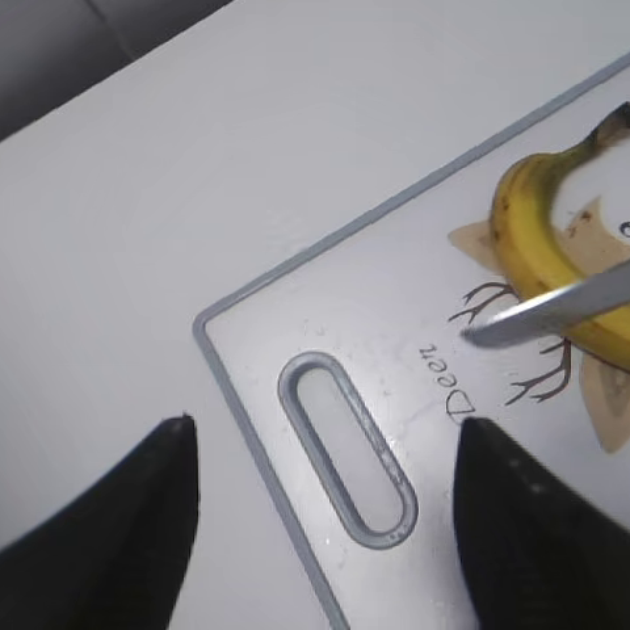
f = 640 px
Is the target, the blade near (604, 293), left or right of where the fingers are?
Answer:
Right
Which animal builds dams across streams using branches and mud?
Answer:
The beaver
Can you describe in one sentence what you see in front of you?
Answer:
A banana lies on a white cutting board with a grey rim and a deer drawing, with a shiny metal blade held over the fruit and two dark gripper fingers at the bottom of the view.
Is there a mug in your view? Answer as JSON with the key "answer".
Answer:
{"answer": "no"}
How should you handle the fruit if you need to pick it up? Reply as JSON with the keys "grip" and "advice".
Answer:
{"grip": "gentle", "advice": "Wait until the metal blade is clear, then close softly around the middle so the peel does not bruise."}
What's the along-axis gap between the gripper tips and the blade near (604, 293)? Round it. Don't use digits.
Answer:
Eight inches
